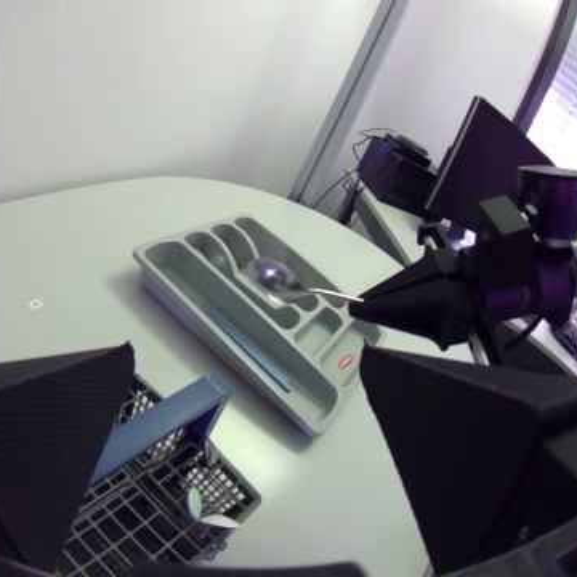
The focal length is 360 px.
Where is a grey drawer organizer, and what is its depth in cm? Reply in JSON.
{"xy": [313, 355], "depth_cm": 50.2}
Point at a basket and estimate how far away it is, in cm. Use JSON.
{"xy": [135, 526], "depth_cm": 18.4}
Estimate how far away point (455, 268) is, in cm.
24.0
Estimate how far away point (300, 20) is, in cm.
84.2
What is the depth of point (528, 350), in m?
1.269
